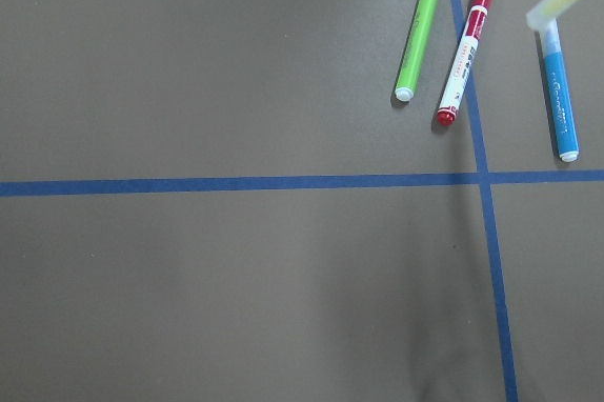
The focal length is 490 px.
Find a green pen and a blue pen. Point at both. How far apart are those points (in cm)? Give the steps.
Green pen: pixel (424, 15), depth ≈ 41.2 cm
Blue pen: pixel (558, 83), depth ≈ 42.7 cm
Difference across the image ≈ 13.1 cm
Depth difference = 42.7 − 41.2 = 1.5 cm
Straight-line distance = √(difference across the image² + depth difference²) = √(13.1² + 1.5²) = 13.2 cm
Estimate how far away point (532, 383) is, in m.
0.385
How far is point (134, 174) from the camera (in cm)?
35.3
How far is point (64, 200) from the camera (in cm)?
34.1
